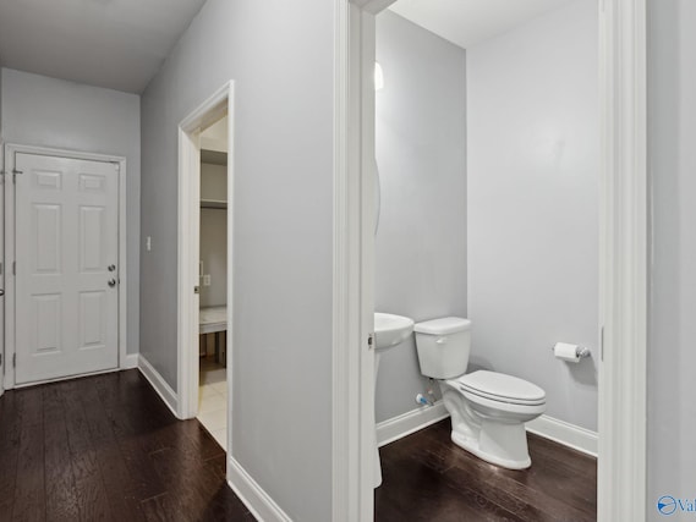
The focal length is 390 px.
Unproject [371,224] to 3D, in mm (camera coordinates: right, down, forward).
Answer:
(82, -131, 1403)

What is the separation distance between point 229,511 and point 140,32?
10.2ft

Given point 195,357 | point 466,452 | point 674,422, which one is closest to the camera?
point 674,422

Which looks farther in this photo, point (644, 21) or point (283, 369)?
point (283, 369)

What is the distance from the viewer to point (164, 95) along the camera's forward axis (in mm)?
3222

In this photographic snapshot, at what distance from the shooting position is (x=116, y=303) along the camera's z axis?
3.83 m

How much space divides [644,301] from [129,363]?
14.1 ft

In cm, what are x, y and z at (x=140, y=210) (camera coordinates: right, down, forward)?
(-211, -51, 392)

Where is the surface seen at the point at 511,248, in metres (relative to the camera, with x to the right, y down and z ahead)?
(1.14, -0.08, 2.75)

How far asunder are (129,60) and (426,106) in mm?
2467

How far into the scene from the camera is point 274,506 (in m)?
1.69

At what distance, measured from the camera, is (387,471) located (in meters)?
2.15

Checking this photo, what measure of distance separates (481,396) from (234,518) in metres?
1.40

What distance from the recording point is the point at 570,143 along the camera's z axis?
2432mm

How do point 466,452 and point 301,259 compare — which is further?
point 466,452

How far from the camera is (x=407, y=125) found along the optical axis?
2.58m

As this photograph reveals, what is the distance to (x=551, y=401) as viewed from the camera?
253 cm

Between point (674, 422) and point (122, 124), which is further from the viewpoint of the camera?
point (122, 124)

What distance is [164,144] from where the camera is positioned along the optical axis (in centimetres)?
319

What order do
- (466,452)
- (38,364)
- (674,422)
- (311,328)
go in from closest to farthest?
(674,422)
(311,328)
(466,452)
(38,364)

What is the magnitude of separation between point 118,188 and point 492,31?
11.6 ft

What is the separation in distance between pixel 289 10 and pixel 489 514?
2.37m

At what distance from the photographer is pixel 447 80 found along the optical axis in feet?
9.34
